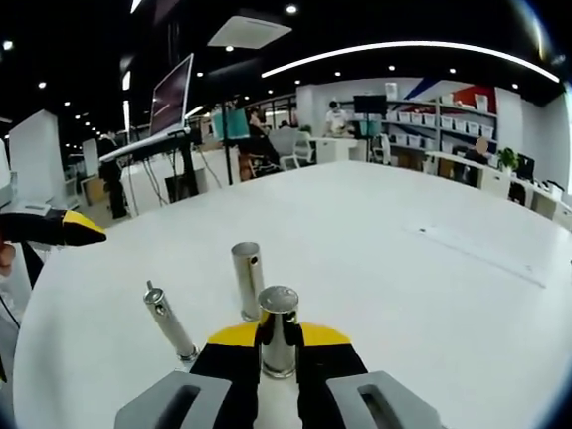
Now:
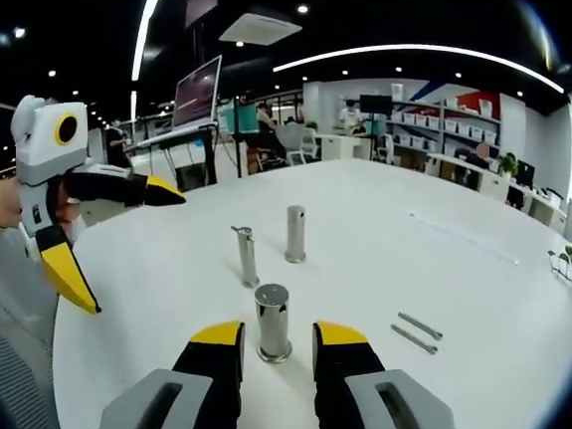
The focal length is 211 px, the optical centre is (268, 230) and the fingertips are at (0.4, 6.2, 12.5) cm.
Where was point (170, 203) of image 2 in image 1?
[92, 241]
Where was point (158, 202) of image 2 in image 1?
[79, 241]
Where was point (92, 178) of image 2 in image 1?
[16, 218]
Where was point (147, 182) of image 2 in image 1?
[63, 220]
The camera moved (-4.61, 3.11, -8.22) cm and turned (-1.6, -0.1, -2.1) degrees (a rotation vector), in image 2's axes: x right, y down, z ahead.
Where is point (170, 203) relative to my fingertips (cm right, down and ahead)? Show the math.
Same point in image 1: (92, 241)
Lens distortion: too large to triangulate
Estimated depth ≈ 20.3 cm
Right of the camera ≈ -10.2 cm
Down from the camera ≈ -2.8 cm
From the fingertips = (right, down, depth) - fingertips = (-10.2, -2.8, 20.3) - (0.4, 6.2, 12.5) = (-10.6, -9.0, 7.8) cm
Would closing now pinch that exact spot? no
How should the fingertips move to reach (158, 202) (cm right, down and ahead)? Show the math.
Same point in image 1: (79, 241)
Lens distortion: too large to triangulate
Estimated depth ≈ 19.6 cm
Right of the camera ≈ -11.3 cm
Down from the camera ≈ -2.9 cm
From the fingertips = (right, down, depth) - fingertips = (-11.3, -2.9, 19.6) - (0.4, 6.2, 12.5) = (-11.7, -9.1, 7.1) cm
Would closing now pinch that exact spot? no
